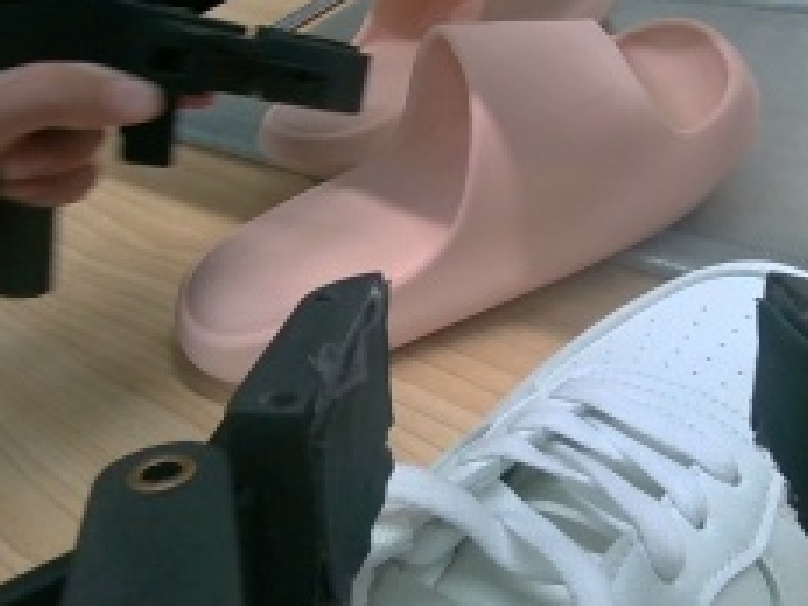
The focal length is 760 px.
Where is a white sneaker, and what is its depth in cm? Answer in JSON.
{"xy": [596, 572], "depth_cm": 12.2}
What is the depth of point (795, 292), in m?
0.095
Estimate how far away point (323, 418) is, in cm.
7.5
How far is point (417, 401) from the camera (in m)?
0.278
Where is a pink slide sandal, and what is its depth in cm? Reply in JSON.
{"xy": [575, 134], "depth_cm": 27.0}
